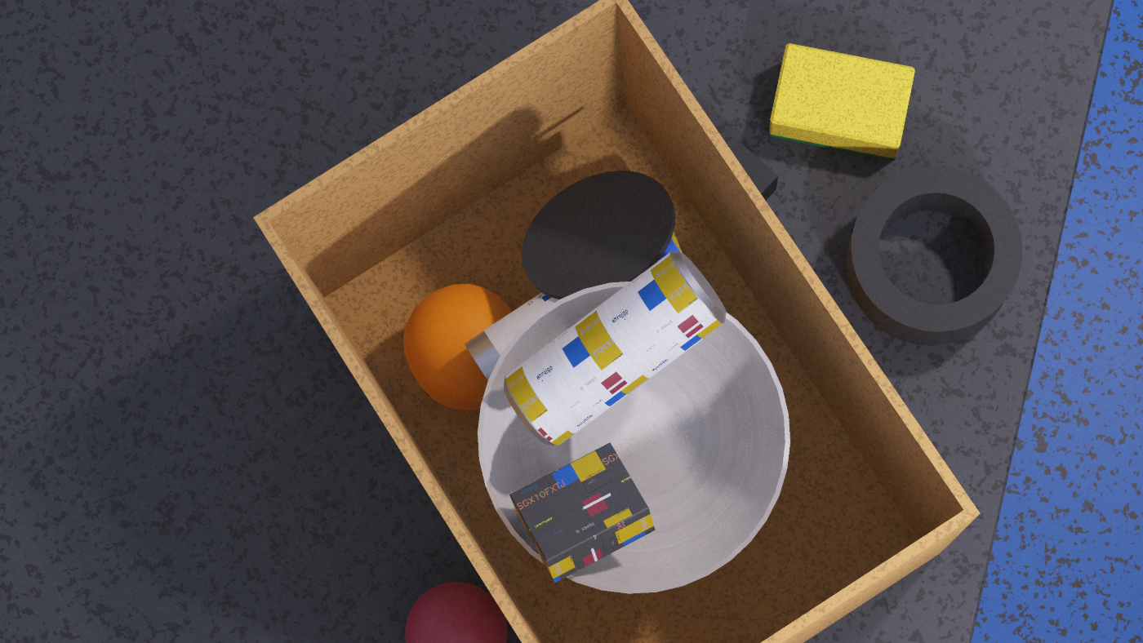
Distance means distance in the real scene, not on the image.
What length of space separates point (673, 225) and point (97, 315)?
16.59 inches

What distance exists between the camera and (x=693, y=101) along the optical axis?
1.39 metres

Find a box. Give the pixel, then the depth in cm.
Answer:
[582, 512], 139.3 cm

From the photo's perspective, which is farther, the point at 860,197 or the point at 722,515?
the point at 860,197

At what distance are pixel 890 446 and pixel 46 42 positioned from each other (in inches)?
26.29

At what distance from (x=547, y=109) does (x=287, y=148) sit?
214 mm

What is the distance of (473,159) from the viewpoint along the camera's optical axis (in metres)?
1.52

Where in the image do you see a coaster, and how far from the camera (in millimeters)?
[598, 232], 1481 millimeters

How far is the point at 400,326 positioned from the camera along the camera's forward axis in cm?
159.2

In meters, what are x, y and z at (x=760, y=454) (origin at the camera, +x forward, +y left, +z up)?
(1.440, -0.117, -0.082)

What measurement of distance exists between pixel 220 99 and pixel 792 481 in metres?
0.48

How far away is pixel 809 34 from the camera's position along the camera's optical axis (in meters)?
1.62

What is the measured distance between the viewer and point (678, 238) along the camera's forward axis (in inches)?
62.79

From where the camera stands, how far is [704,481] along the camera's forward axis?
4.813 feet

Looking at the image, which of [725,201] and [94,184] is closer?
[725,201]

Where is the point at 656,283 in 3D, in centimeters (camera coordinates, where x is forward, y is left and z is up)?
(136.7, -5.0, 2.2)

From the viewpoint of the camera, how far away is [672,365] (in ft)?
4.82

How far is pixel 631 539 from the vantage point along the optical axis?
1.41m
